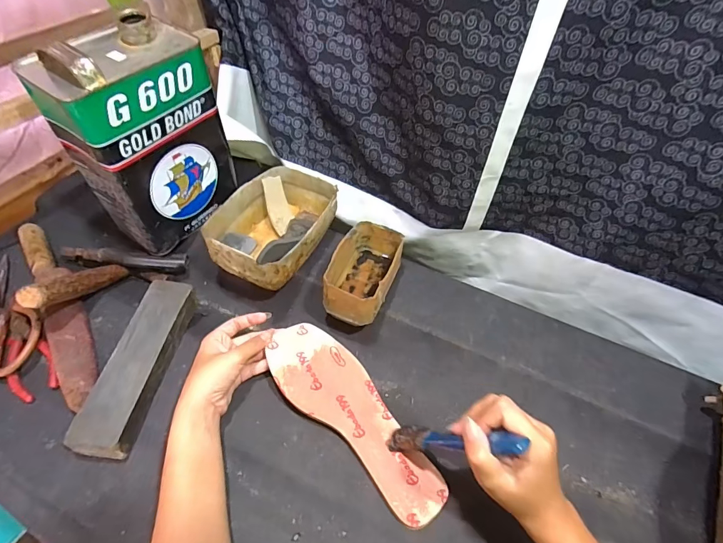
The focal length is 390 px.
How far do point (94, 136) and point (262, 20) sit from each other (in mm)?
399

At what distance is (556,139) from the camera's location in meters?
0.55

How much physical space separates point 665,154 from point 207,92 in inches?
23.32

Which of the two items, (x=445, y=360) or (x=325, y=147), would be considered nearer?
(x=445, y=360)

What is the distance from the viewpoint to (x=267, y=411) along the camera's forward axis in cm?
42.6

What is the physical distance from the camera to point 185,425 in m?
0.36

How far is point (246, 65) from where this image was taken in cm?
66.2

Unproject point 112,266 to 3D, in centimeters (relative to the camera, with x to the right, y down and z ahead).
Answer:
(-33.4, -0.7, 52.5)

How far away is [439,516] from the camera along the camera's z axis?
1.210 ft

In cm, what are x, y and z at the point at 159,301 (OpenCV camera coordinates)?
(-24.1, 3.6, 46.6)

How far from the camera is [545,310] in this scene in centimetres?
76.6

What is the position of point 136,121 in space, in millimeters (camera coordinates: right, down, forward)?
(-241, -161, 420)

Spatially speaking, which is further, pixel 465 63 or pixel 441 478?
pixel 465 63

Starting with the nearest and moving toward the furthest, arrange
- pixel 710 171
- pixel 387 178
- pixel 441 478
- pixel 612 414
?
pixel 441 478, pixel 612 414, pixel 710 171, pixel 387 178

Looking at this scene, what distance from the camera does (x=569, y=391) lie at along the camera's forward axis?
0.46 metres

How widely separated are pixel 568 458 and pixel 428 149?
44.6 cm

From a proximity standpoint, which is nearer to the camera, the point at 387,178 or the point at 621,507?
the point at 621,507

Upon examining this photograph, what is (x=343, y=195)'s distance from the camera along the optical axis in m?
0.82

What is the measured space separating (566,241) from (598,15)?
0.33 m

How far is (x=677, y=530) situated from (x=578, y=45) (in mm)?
533

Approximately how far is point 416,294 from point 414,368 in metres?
0.10

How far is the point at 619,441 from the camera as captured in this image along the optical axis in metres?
0.44

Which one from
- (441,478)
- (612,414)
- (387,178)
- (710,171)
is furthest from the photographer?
(387,178)
